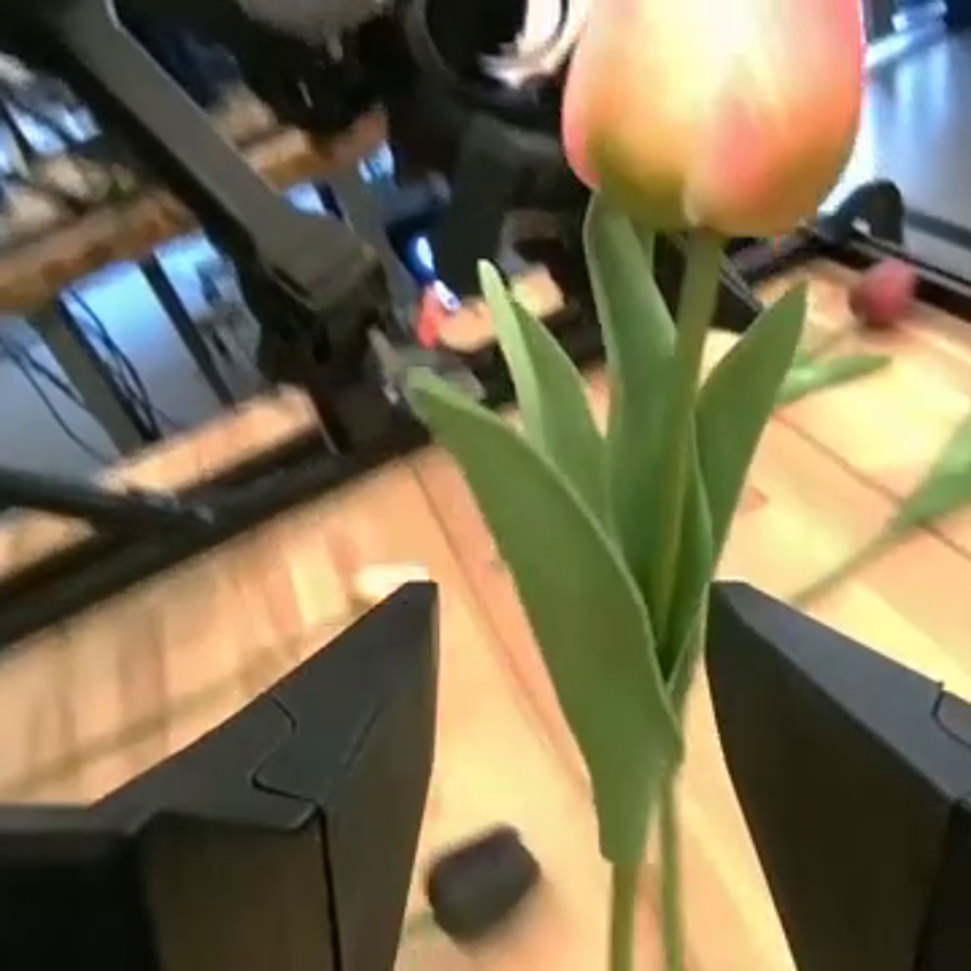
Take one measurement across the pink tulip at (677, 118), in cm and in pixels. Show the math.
Real size ≈ 4.7 cm
Edges: (562, 118), (859, 118)
Size in the image = 859 − 562 = 297 px
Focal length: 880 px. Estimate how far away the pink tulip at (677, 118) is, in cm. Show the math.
Distance = focal length × real size / size in the image = 880 × 4.7 / 297 = 13.9 cm
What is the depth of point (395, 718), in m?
0.08
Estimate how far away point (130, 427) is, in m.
1.64
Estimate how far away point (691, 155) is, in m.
0.13
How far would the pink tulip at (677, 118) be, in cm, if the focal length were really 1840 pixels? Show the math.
Distance = focal length × real size / size in the image = 1840 × 4.7 / 297 = 29.1 cm
